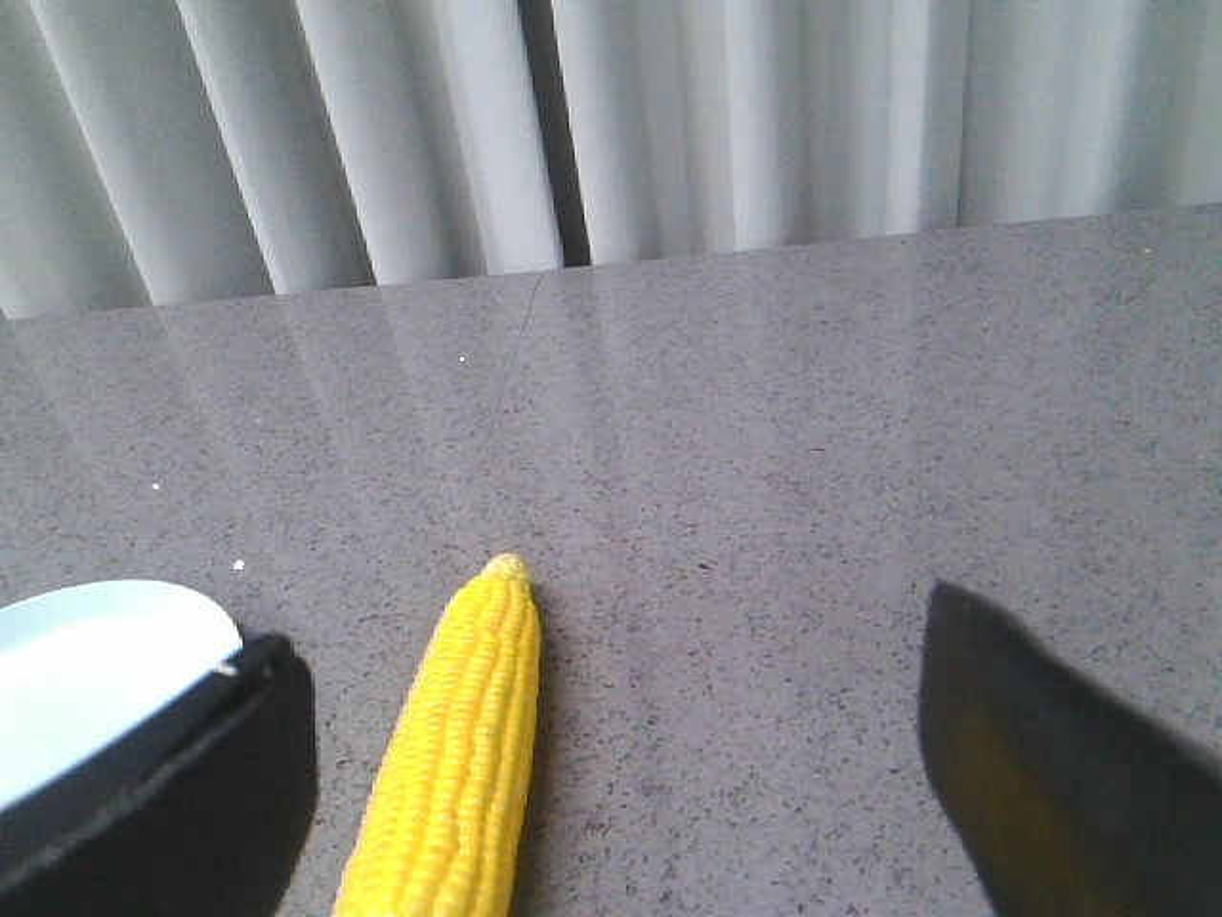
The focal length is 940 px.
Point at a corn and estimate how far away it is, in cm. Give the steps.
Location: (455, 749)
Opposite edges: (394, 730), (533, 754)
Size in pixels = √((533 − 394)² + (754 − 730)²) = 141 px
Real size ≈ 4.8 cm
Depth = focal length × real size ÷ size in pixels = 940 × 4.8 ÷ 141 = 32.0 cm
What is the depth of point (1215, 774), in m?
0.077
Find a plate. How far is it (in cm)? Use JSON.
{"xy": [86, 679], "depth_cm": 41.7}
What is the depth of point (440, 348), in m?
0.648
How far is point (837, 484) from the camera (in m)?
0.464
